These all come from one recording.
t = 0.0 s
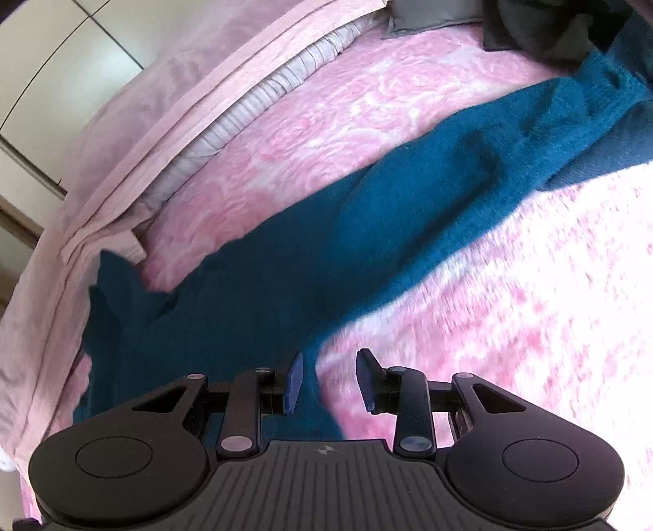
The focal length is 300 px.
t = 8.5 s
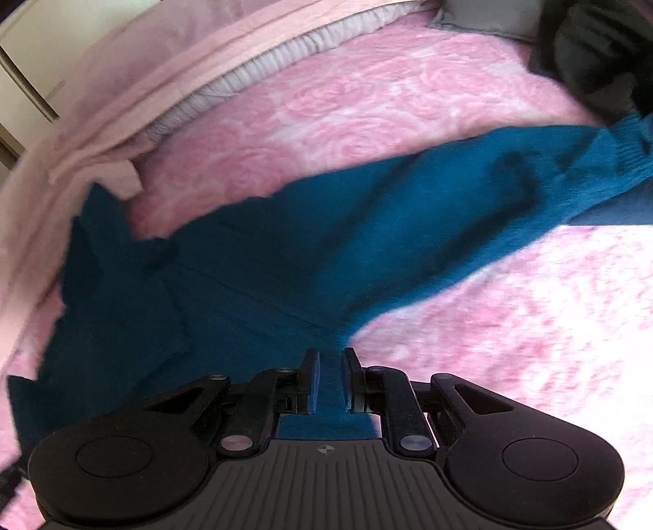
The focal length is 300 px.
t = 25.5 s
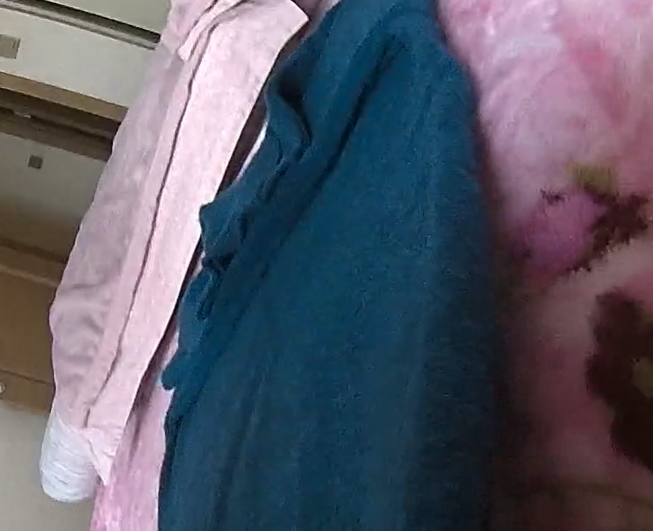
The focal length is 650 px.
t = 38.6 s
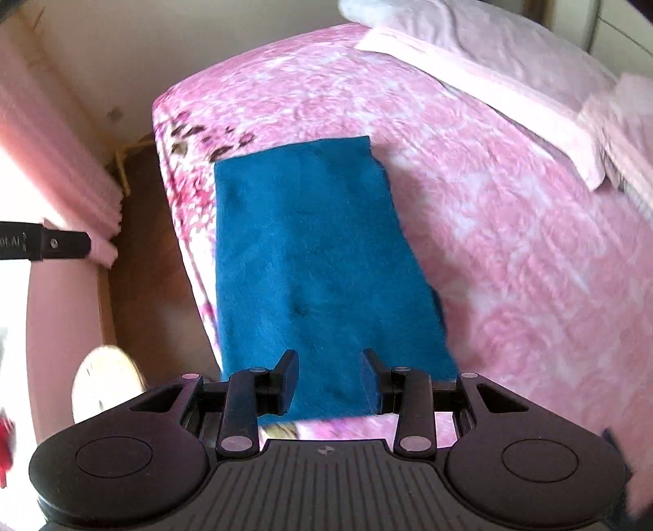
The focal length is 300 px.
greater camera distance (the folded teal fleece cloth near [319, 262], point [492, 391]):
folded teal fleece cloth near [319, 262]
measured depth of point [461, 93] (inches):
23
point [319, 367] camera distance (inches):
14
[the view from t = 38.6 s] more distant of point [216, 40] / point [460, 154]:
point [216, 40]
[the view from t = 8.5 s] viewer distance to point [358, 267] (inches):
9
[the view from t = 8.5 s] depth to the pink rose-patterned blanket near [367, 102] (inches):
13
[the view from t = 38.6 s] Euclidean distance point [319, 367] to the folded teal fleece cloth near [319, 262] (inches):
5
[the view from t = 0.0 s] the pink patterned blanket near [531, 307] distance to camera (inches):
7
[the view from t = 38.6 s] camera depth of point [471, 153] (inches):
20
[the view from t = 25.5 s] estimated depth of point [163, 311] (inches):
35
